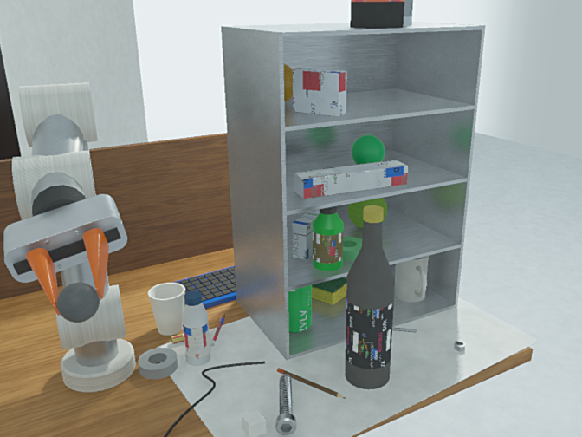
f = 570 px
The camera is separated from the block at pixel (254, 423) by 82.7 centimetres.
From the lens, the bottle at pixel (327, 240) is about 99.9 centimetres away.
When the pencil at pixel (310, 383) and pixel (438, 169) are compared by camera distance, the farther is pixel (438, 169).
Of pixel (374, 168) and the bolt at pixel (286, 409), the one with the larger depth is pixel (374, 168).
